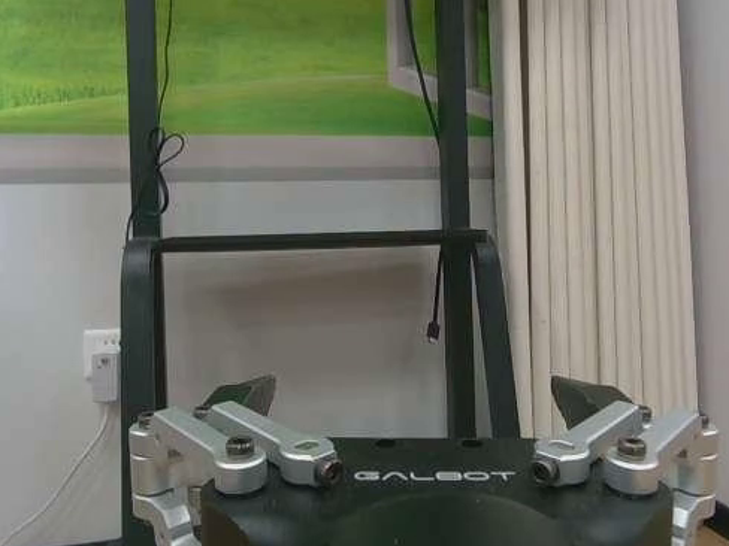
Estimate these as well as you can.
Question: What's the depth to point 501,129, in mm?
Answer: It's roughly 1054mm from the lens.

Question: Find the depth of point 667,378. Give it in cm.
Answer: The camera is 107.9cm from point 667,378.

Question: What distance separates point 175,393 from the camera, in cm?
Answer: Maybe 106.8cm.

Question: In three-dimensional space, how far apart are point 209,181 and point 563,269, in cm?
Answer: Approximately 65.5cm.

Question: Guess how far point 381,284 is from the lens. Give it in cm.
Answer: About 112.9cm from the camera.

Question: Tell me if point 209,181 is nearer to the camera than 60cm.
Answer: nope

